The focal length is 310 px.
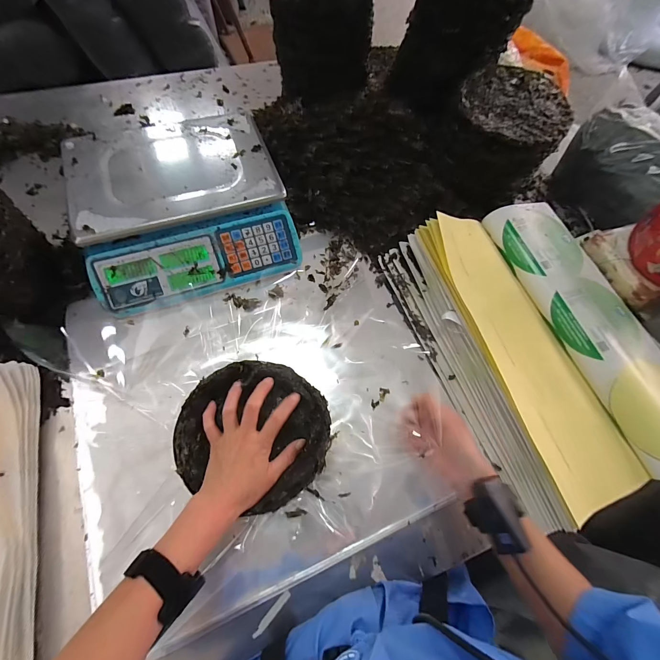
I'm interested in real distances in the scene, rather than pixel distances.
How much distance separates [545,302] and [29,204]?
971 millimetres

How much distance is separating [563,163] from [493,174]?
0.946ft

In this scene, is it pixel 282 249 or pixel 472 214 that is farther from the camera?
pixel 472 214

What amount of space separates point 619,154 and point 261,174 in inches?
27.58

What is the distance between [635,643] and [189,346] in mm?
517

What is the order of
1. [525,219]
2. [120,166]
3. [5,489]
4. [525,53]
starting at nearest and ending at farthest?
[5,489] < [120,166] < [525,219] < [525,53]

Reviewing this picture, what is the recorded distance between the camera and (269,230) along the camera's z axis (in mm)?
535

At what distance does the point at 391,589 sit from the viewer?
0.36 m

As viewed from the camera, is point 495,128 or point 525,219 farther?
point 525,219

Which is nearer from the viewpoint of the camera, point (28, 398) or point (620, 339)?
point (28, 398)

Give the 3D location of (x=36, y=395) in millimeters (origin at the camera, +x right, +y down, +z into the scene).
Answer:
(-425, 94, 455)

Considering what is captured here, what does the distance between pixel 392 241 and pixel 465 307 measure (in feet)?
0.60

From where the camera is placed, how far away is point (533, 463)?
44.2 centimetres

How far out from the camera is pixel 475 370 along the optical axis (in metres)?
0.49

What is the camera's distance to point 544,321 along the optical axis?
538mm

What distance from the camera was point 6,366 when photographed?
43.8cm

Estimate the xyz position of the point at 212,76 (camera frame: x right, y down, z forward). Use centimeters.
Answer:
(-29.8, -64.0, 79.5)

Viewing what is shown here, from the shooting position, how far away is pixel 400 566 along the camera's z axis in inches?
16.40

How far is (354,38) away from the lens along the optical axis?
64.7cm

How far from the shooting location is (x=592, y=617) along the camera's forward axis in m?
0.28

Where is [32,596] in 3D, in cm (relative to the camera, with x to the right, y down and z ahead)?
(-34.8, 31.1, 36.8)

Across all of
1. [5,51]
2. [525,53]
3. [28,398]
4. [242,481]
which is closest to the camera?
[242,481]

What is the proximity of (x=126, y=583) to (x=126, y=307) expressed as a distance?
37.1 cm
